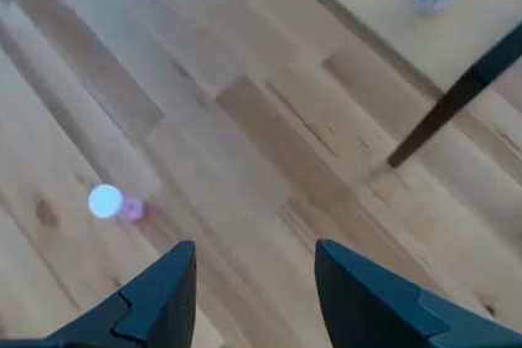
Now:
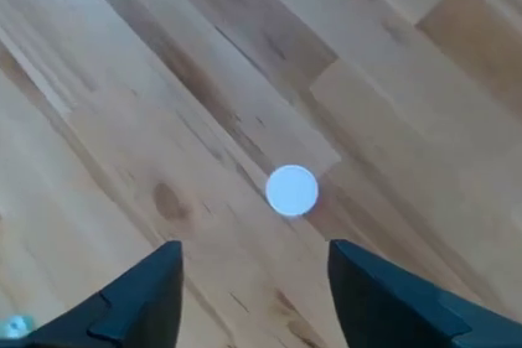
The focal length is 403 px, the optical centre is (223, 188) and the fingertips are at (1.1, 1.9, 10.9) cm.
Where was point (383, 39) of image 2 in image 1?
[194, 106]
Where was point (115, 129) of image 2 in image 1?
[13, 160]
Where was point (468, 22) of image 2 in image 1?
[246, 99]
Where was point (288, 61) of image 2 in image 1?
[133, 117]
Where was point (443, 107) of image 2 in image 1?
[228, 153]
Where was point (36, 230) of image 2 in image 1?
out of view
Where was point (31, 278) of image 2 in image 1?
out of view
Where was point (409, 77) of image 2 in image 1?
[209, 132]
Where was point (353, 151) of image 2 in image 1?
[170, 180]
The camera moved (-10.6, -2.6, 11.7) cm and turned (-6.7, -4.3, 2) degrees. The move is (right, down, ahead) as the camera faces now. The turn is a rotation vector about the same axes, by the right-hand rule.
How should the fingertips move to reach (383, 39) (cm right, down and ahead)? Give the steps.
Same point in image 1: (194, 106)
Lens distortion: small
Without the rotation = (194, 106) rotated by (6.7, 4.3, -2) degrees = (220, 56)
Disparity in x = 220 - 383 = -163 px
Pixels from centre = 220 - 223 = -3 px
Depth = (focal length · move right - pixels from centre · move ahead) / disparity = (403 · (-10.6) - (-3) · 11.7) / (-163) = (-4271.8 - (-35.1)) / (-163) = -4236.7 / (-163) = 26.0 cm
Right of the camera ≈ 10.4 cm
Down from the camera ≈ -9.8 cm
Offset = (right, down, depth) - fingertips = (10.4, -9.8, 26.0) - (1.1, 1.9, 10.9) = (9.3, -11.7, 15.1) cm
Between the fingers? no
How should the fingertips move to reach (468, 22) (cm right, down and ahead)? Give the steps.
Same point in image 1: (246, 99)
Lens distortion: small
Without the rotation = (246, 99) rotated by (6.7, 4.3, -2) degrees = (274, 46)
Disparity in x = 274 - 468 = -194 px
Pixels from centre = 274 - 223 = 51 px
Depth = (focal length · move right - pixels from centre · move ahead) / disparity = (403 · (-10.6) - 51 · 11.7) / (-194) = (-4271.8 - 596.7) / (-194) = -4868.5 / (-194) = 25.1 cm
Right of the camera ≈ 15.4 cm
Down from the camera ≈ -10.5 cm
Offset = (right, down, depth) - fingertips = (15.4, -10.5, 25.1) - (1.1, 1.9, 10.9) = (14.3, -12.4, 14.2) cm
Between the fingers? no
